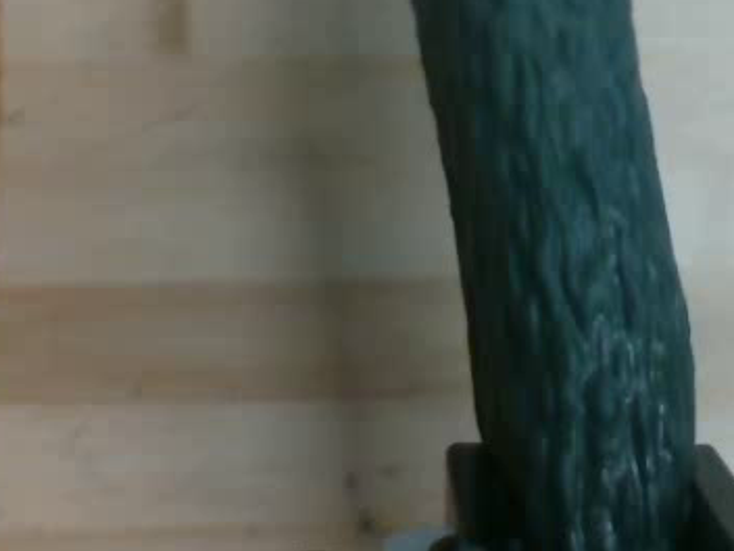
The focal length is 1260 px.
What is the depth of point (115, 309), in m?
0.254
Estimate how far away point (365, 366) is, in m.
0.252
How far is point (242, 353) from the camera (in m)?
0.252
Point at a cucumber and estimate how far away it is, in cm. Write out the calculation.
Pixel: (553, 184)
Endpoints: (460, 259), (668, 226)
Apparent span = √((668 − 460)² + (259 − 226)²) = 211 px
Real span ≈ 2.6 cm
Distance = focal length × real span / apparent span = 1260 × 2.6 / 211 = 15.5 cm
